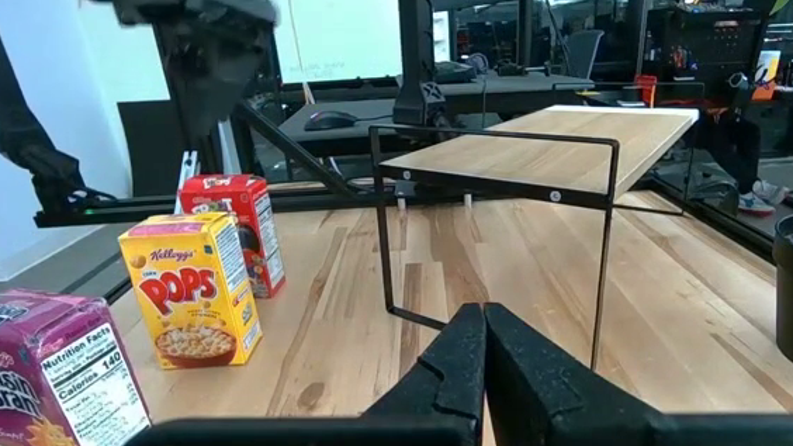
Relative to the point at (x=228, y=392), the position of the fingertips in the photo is higher.
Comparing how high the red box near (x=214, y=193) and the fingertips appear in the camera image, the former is higher.
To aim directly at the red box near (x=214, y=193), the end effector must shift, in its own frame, down.
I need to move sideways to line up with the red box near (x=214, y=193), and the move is 23 cm to the left.
